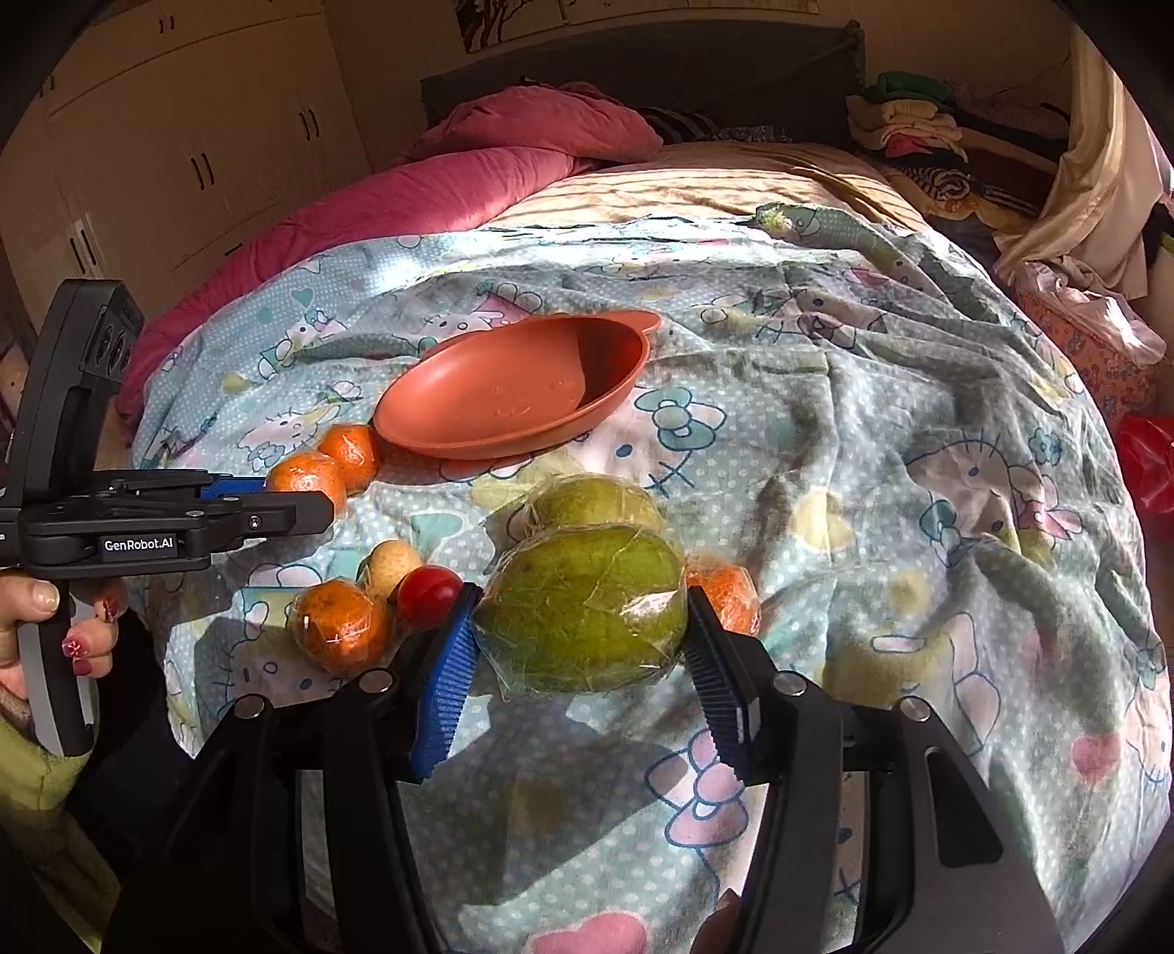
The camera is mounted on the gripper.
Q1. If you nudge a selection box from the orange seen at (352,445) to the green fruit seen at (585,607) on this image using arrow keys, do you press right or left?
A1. right

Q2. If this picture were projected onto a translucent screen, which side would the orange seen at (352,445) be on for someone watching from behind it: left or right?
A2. right

